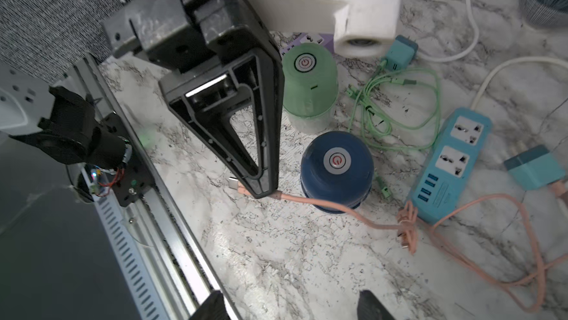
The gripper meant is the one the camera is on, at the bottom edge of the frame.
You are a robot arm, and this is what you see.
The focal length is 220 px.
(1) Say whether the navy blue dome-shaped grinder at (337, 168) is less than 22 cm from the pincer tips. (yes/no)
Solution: yes
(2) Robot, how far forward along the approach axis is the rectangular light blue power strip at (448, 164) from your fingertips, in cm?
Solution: about 21.6 cm
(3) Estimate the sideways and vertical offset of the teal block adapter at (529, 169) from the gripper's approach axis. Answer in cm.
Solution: right 30.9 cm, down 2.5 cm
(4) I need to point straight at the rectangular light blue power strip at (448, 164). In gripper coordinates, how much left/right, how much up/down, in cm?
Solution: right 21.4 cm, down 2.6 cm
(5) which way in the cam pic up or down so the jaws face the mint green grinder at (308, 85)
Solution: up
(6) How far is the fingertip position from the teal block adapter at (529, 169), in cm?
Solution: about 36.9 cm
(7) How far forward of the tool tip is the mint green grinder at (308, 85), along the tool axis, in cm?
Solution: about 23.7 cm
